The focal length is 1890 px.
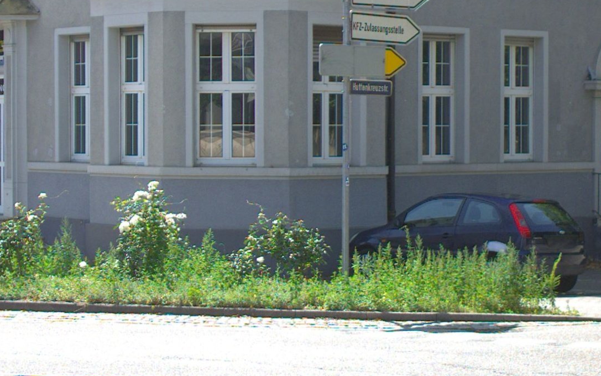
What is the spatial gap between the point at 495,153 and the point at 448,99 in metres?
1.33

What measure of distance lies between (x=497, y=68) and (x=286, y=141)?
5.31 meters

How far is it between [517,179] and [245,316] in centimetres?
1330

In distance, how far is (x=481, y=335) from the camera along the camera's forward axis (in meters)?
19.9

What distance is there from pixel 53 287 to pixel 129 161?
8.98 metres

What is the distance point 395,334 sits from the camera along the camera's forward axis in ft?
65.0

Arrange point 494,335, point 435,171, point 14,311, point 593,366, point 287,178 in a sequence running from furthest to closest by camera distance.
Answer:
point 435,171
point 287,178
point 14,311
point 494,335
point 593,366

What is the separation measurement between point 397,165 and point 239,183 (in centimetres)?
277

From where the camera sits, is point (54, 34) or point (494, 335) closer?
point (494, 335)

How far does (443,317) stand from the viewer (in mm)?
21128

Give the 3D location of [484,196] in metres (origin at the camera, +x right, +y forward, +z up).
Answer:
(2.70, 27.96, -0.12)

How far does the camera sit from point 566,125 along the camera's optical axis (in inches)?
1349

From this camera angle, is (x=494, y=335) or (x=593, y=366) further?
(x=494, y=335)

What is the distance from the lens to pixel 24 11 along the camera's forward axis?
33.7 metres

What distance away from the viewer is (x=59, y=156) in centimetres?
3367

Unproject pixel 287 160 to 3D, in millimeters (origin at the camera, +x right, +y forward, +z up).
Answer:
(-203, 29476, 425)

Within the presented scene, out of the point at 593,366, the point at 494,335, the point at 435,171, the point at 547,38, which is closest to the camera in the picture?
the point at 593,366

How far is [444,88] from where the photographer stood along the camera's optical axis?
32682 millimetres

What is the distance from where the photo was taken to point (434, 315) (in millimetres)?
21100

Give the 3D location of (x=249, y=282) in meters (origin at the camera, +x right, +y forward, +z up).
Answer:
(-0.59, 21.86, -1.08)

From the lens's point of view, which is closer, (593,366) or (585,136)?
(593,366)

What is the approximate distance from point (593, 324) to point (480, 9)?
1216 cm

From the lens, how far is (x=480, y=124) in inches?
1299
